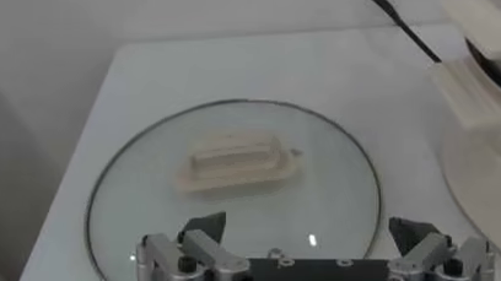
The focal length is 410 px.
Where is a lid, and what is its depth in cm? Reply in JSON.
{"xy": [253, 158], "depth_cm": 36.6}
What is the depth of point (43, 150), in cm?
71.4
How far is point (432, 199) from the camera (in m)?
0.385
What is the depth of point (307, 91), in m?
0.517
